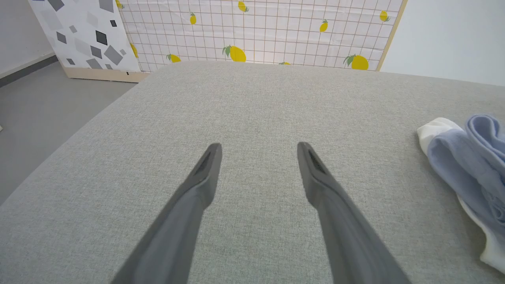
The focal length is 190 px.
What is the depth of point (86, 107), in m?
0.993
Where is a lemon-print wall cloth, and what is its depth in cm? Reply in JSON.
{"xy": [318, 32], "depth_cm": 84.5}
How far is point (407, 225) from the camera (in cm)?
17.5
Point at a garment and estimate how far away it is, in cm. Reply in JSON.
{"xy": [462, 167], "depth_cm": 18.4}
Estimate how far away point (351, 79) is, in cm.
38.7
